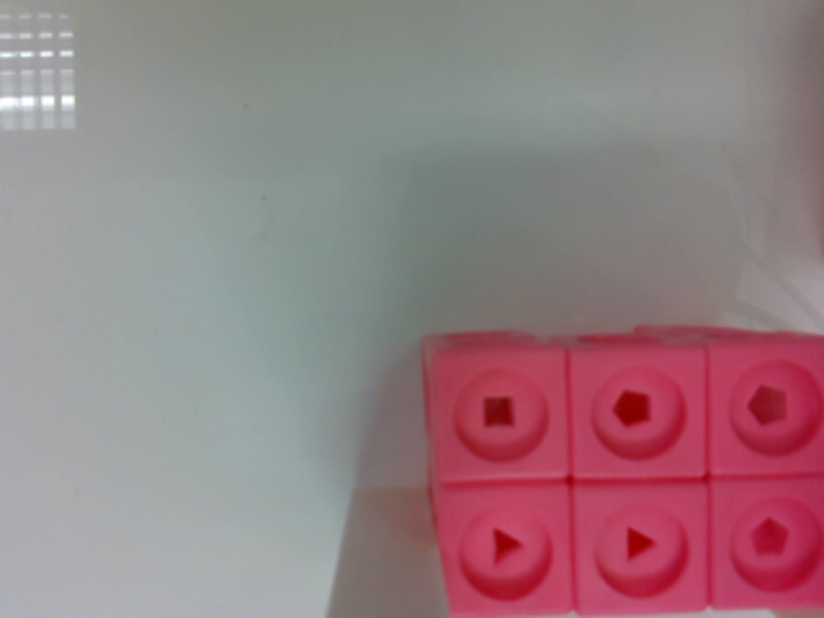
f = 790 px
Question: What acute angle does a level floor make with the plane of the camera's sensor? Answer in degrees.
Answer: 3°

